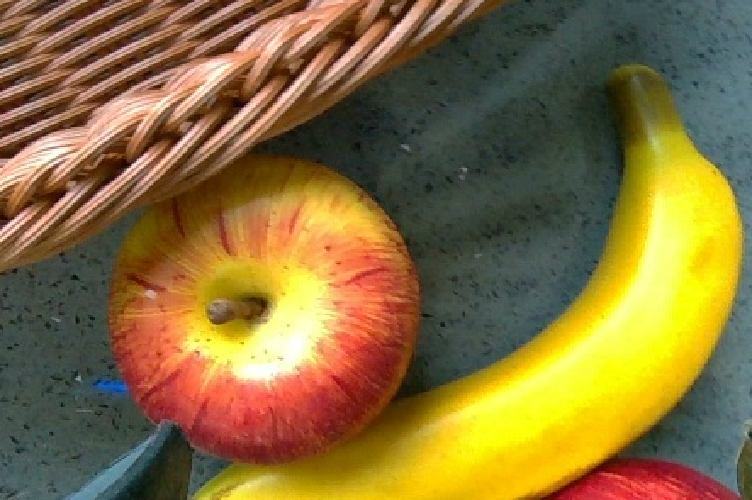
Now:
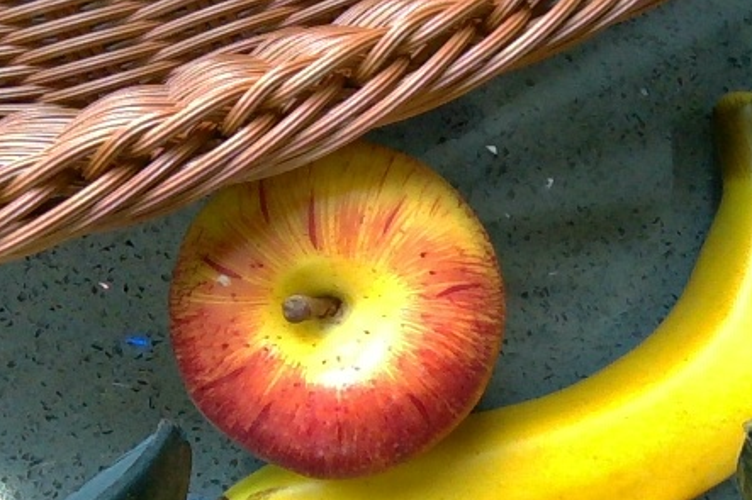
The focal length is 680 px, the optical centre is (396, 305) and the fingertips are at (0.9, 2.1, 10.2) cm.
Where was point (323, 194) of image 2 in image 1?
[230, 205]
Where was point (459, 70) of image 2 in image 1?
[332, 78]
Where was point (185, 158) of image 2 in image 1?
[95, 187]
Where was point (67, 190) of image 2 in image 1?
out of view
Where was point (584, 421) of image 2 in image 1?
[516, 385]
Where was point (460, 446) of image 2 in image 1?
[403, 423]
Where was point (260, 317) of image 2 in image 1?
[188, 324]
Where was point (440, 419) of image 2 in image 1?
[364, 395]
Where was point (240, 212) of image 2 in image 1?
[158, 231]
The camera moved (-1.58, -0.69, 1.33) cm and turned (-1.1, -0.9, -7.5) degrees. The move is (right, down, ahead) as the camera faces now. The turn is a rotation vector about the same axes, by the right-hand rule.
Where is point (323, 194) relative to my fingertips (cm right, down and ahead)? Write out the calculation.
Same point in image 1: (230, 205)
Lens distortion: small
Without the rotation = (230, 205) rotated by (1.1, 0.9, 7.5) degrees = (256, 172)
Parallax in x = 256 − 323 = -67 px
Pixels from centre = 256 − 396 = -140 px
Depth = (focal length × move right − pixels from centre × move ahead) ÷ parallax = (680 × (-1.58) − (-140) × 1.33) ÷ (-67) = (-1074.4 − (-186.2)) ÷ (-67) = -888.2 ÷ (-67) = 13.3 cm
Right of the camera = (x − centre x) × depth ÷ focal length = (323 − 396) × 13.3 ÷ 680 = -1.4 cm
Down from the camera = (y − centre y) × depth ÷ focal length = (194 − 305) × 13.3 ÷ 680 = -2.2 cm
Offset = (right, down, depth) − fingertips = (-1.4, -2.2, 13.3) − (0.9, 2.1, 10.2) = (-2.3, -4.3, 3.1) cm
Between the fingers? no
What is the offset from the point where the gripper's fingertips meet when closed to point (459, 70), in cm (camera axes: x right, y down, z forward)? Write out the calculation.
Same point in image 1: (332, 78)
Lens distortion: small
Without the rotation = (332, 78) rotated by (1.1, 0.9, 7.5) degrees = (374, 58)
Parallax in x = 374 − 459 = -85 px
Pixels from centre = 374 − 396 = -22 px
Depth = (focal length × move right − pixels from centre × move ahead) ÷ parallax = (680 × (-1.58) − (-22) × 1.33) ÷ (-85) = (-1074.4 − (-29.26)) ÷ (-85) = -1045.14 ÷ (-85) = 12.3 cm
Right of the camera = (x − centre x) × depth ÷ focal length = (459 − 396) × 12.3 ÷ 680 = 1.1 cm
Down from the camera = (y − centre y) × depth ÷ focal length = (70 − 305) × 12.3 ÷ 680 = -4.3 cm
Offset = (right, down, depth) − fingertips = (1.1, -4.3, 12.3) − (0.9, 2.1, 10.2) = (0.2, -6.4, 2.1) cm
Between the fingers? no
